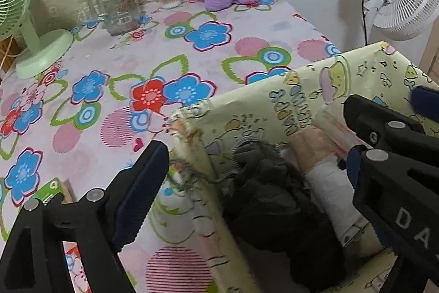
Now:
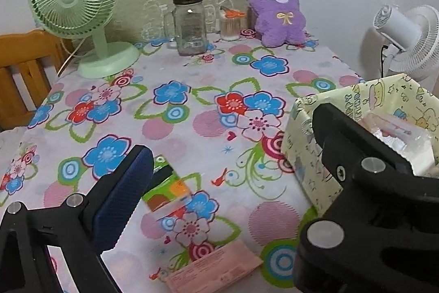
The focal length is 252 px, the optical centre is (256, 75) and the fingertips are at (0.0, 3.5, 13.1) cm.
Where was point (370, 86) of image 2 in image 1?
[321, 70]
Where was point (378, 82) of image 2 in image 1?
[336, 62]
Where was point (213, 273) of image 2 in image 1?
out of view
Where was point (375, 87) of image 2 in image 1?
[330, 71]
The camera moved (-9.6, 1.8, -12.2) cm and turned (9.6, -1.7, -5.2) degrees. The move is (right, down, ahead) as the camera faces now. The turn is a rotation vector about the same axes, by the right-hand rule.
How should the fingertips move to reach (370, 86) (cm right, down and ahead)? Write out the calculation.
In image 1: (321, 70)
Lens distortion: too large to triangulate
Depth ≈ 30.5 cm
Right of the camera ≈ 15.0 cm
Down from the camera ≈ 1.4 cm
From the fingertips = (right, down, depth) − fingertips = (15.0, 1.4, 30.5) − (0.0, 3.5, 13.1) = (15.0, -2.1, 17.4) cm
Between the fingers? no
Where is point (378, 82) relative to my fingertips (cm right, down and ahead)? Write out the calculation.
In image 1: (336, 62)
Lens distortion: too large to triangulate
Depth ≈ 30.9 cm
Right of the camera ≈ 16.3 cm
Down from the camera ≈ 0.9 cm
From the fingertips = (right, down, depth) − fingertips = (16.3, 0.9, 30.9) − (0.0, 3.5, 13.1) = (16.3, -2.6, 17.8) cm
Between the fingers? no
